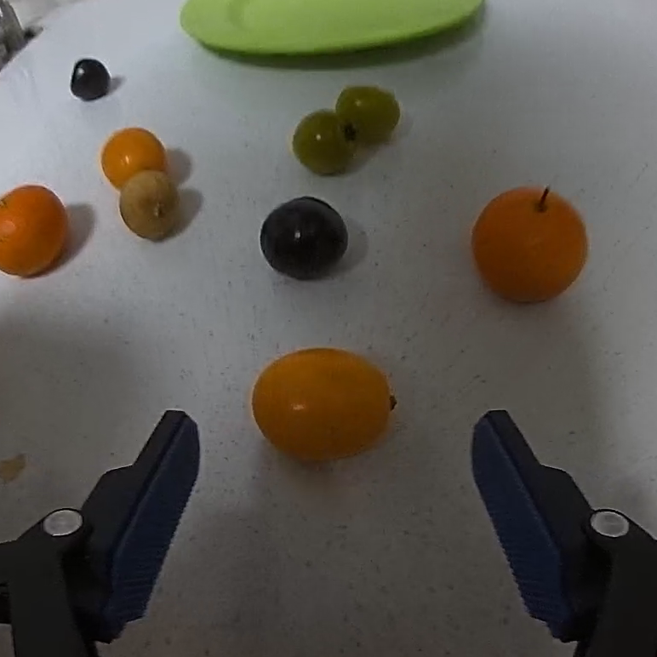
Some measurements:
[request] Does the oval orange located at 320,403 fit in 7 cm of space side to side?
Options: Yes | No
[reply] Yes
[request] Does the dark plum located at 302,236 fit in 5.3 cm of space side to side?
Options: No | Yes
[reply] Yes
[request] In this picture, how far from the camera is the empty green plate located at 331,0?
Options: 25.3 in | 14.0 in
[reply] 14.0 in
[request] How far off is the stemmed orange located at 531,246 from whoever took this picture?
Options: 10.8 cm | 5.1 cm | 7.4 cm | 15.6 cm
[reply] 15.6 cm
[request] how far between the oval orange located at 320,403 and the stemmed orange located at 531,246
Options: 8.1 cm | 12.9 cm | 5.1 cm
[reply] 8.1 cm
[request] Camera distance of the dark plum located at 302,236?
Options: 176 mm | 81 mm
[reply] 176 mm
